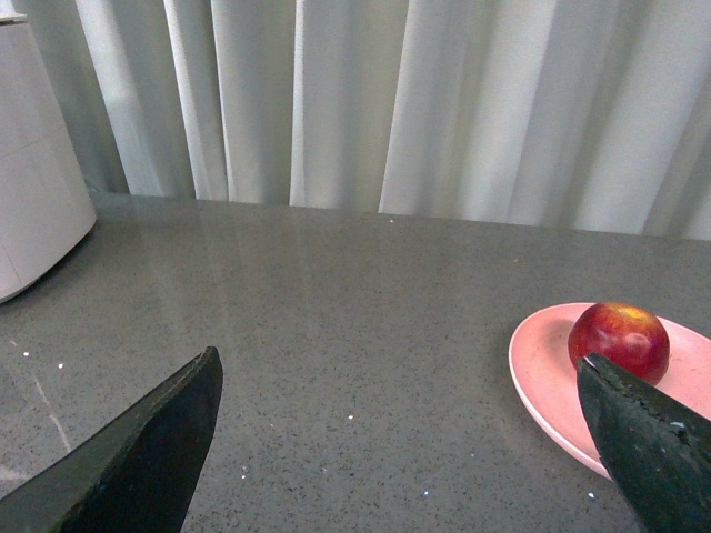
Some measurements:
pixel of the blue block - Not visible.
deeper of the spot at pixel (702,149) and the apple - The spot at pixel (702,149).
the spot at pixel (569,511) z distance from camera - 31cm.
white appliance in view - Yes.
depth to the plate - 43cm.
